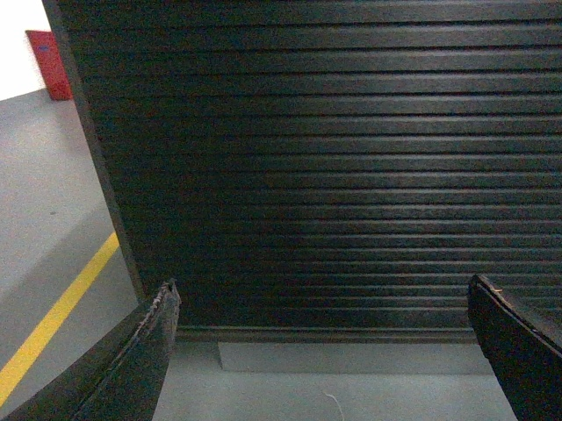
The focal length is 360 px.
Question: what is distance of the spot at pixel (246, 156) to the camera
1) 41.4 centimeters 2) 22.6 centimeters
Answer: 1

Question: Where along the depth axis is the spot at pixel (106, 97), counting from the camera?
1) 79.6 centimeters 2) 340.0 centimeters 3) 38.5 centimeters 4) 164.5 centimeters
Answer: 3

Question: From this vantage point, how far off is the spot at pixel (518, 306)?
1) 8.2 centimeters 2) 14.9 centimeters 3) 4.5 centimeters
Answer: 1

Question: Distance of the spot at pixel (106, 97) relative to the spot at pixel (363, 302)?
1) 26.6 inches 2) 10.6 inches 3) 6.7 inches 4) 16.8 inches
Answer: 4

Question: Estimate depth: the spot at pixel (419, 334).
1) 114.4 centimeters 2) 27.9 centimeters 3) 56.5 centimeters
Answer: 3

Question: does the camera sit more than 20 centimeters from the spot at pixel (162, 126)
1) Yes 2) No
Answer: 1

